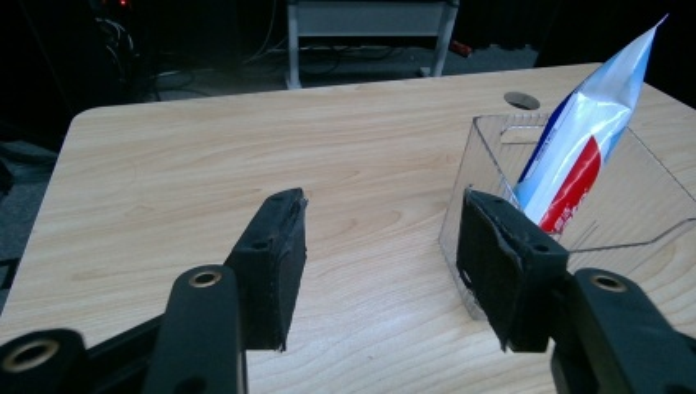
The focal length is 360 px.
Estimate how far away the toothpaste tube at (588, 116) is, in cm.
21.5
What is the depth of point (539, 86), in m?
0.526
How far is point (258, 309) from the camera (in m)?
0.071
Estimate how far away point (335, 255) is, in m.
0.285
